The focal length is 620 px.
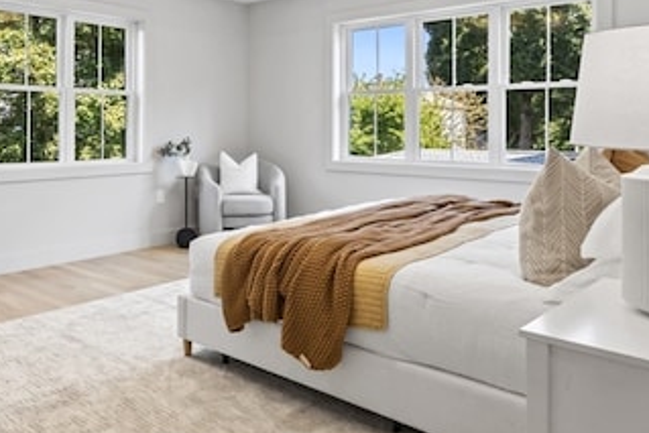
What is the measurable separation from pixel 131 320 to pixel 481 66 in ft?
11.3

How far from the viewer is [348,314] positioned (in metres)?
2.44

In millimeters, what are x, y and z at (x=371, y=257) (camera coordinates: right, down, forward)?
(166, 150, 2533)

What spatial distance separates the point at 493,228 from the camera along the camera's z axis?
325 centimetres

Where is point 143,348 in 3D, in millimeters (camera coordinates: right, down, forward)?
(-932, 669, 3135)

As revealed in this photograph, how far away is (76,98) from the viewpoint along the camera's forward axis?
495 centimetres

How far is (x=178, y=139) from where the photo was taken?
18.9 feet

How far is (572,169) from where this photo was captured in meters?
2.31

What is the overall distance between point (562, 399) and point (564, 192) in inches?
41.7

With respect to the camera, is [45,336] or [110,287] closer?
[45,336]

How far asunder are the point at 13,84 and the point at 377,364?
12.1 feet

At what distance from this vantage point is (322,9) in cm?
584

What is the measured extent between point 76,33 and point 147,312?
2643 millimetres

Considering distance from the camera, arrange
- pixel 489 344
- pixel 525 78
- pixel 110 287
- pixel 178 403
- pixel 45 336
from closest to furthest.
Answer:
1. pixel 489 344
2. pixel 178 403
3. pixel 45 336
4. pixel 110 287
5. pixel 525 78

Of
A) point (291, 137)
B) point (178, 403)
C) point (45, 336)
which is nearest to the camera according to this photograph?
point (178, 403)

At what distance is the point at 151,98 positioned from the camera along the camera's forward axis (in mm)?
5470

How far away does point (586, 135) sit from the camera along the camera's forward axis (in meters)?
1.40

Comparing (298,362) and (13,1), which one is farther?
(13,1)

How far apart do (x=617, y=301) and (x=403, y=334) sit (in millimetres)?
860

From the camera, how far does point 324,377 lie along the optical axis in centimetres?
257

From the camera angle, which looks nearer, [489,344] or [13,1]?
[489,344]

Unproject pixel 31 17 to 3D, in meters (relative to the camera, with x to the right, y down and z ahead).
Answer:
(-2.36, -1.60, 4.52)

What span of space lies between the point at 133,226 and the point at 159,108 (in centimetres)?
113
